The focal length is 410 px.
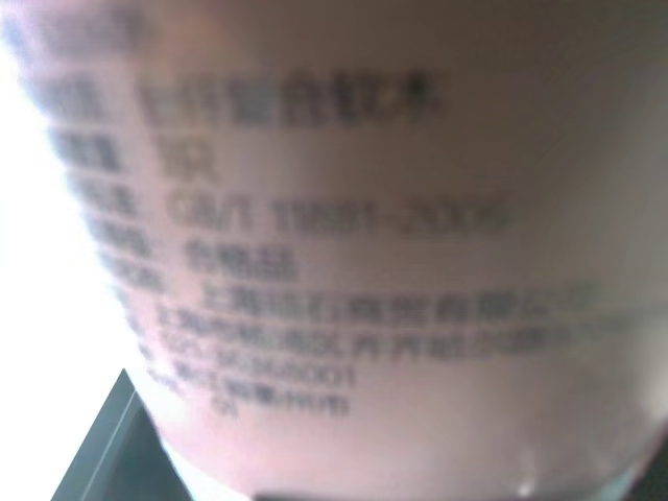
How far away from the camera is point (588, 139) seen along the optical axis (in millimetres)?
41

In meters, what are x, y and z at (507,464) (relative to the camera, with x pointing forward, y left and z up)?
(0.060, -0.025, -0.032)

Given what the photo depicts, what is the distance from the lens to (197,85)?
1.63 inches

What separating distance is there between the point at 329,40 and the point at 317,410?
1.85 inches

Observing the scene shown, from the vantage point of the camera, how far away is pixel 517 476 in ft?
0.201

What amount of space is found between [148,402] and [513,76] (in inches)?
2.76

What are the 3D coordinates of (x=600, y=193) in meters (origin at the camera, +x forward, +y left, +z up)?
(0.043, -0.028, 0.006)

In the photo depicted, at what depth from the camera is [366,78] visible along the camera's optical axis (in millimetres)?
40

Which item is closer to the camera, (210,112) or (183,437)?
(210,112)

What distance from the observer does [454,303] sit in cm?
4.9

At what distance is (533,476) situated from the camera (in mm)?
62

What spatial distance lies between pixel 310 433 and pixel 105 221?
0.135 ft

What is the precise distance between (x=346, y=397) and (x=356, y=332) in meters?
0.011

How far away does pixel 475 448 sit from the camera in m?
0.059

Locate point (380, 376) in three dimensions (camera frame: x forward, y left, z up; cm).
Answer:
(5.4, -0.6, -1.7)

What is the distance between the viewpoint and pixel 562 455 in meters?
0.061

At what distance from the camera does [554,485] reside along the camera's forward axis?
6.4 cm

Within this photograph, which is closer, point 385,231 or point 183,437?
point 385,231

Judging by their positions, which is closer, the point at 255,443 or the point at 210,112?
the point at 210,112

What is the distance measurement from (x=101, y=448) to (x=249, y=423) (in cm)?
2.3

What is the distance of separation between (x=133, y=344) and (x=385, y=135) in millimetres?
50
